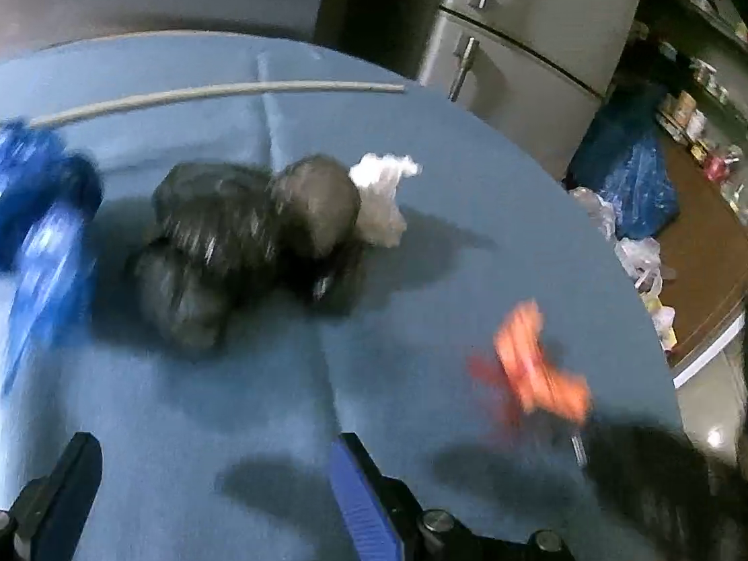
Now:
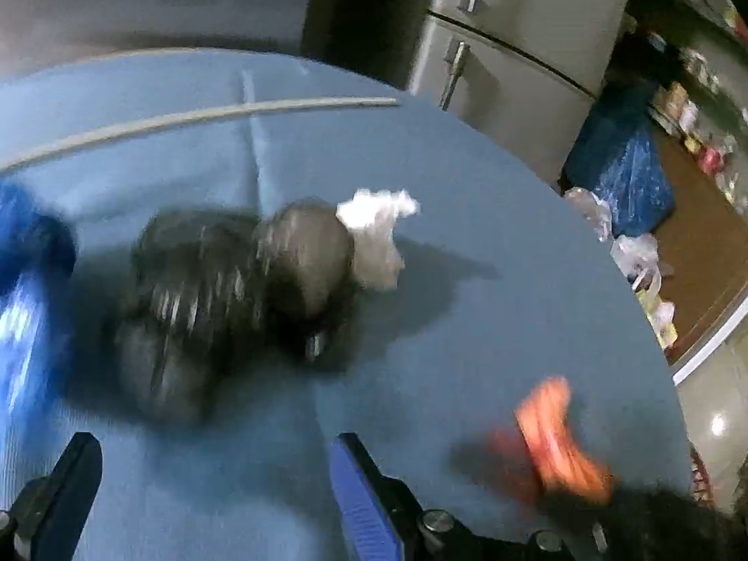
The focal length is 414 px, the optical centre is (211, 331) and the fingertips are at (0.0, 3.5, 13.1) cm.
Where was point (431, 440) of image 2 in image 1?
[430, 385]
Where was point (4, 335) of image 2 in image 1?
[34, 252]
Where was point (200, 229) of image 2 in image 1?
[216, 183]
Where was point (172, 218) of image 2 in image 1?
[190, 171]
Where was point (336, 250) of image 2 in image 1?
[343, 200]
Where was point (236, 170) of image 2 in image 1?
[250, 139]
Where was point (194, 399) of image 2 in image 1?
[209, 328]
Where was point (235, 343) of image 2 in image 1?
[249, 277]
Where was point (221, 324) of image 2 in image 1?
[236, 259]
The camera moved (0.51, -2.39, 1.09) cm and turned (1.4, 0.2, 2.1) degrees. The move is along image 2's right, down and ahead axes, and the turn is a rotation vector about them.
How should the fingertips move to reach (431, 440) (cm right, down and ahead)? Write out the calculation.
In image 1: (430, 385)
Lens distortion: too large to triangulate
Depth ≈ 16.6 cm
Right of the camera ≈ 10.1 cm
Down from the camera ≈ 5.0 cm
Offset = (right, down, depth) - fingertips = (10.1, 5.0, 16.6) - (0.0, 3.5, 13.1) = (10.1, 1.5, 3.5) cm
Between the fingers? no
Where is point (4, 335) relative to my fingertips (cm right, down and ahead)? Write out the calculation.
In image 1: (34, 252)
Lens distortion: too large to triangulate
Depth ≈ 12.7 cm
Right of the camera ≈ -7.0 cm
Down from the camera ≈ 0.1 cm
Offset = (right, down, depth) - fingertips = (-7.0, 0.1, 12.7) - (0.0, 3.5, 13.1) = (-7.0, -3.4, -0.4) cm
Between the fingers? no
